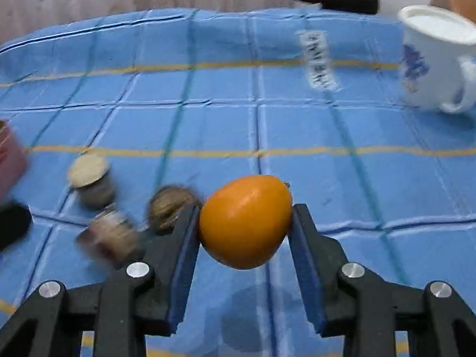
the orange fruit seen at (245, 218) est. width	34 mm
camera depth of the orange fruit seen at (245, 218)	104 mm
